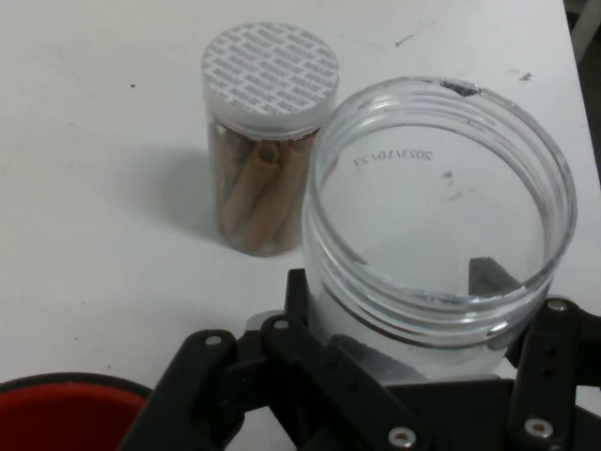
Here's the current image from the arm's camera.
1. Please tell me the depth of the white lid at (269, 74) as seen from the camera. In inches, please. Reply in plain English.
The white lid at (269, 74) is at a depth of 10.1 in.
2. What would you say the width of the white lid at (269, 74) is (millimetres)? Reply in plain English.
The breadth of the white lid at (269, 74) is about 60 mm.
